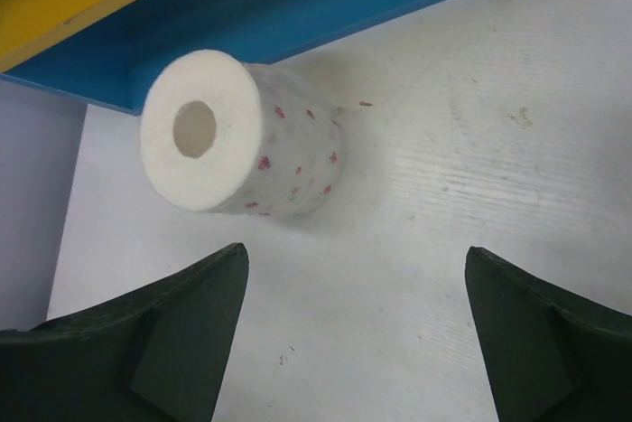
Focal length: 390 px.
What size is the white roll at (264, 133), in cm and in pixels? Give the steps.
Actual span ~ 14.9 cm
Edge pixels: (140, 127), (341, 138)
Span in pixels = sqrt((341 - 140)**2 + (138 - 127)**2) = 201 px
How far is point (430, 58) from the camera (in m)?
0.313
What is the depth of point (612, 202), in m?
0.255
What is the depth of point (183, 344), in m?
0.095
